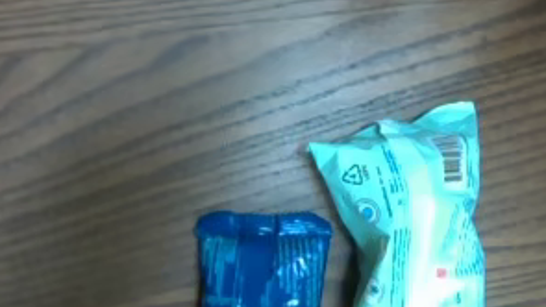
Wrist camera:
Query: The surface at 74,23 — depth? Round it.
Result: The surface at 74,23 sits about 11 in away.
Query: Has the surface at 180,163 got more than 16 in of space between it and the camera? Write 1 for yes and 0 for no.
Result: 0
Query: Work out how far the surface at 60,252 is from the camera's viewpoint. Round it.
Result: About 11 in.
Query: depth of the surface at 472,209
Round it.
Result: The camera is 11 in from the surface at 472,209.
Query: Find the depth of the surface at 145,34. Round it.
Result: Depth: 11 in.
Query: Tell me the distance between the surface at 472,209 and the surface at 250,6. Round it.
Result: Roughly 6 in.
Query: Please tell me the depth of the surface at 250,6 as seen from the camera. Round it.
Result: It's about 12 in away.
